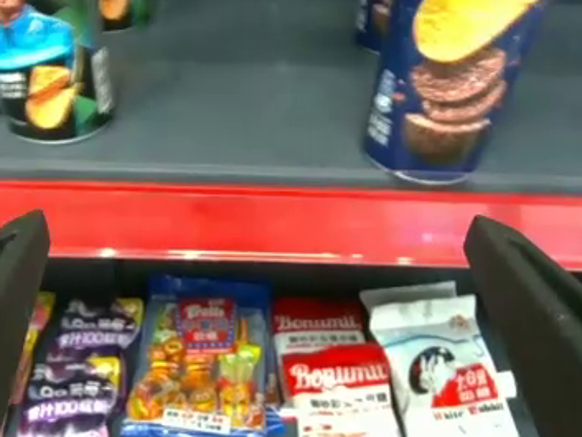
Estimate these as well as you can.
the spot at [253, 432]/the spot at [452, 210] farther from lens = the spot at [253, 432]
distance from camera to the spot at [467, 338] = 68 centimeters
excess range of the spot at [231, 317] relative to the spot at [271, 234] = 39 centimeters
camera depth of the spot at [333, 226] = 29 centimeters
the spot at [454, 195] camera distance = 29 centimeters
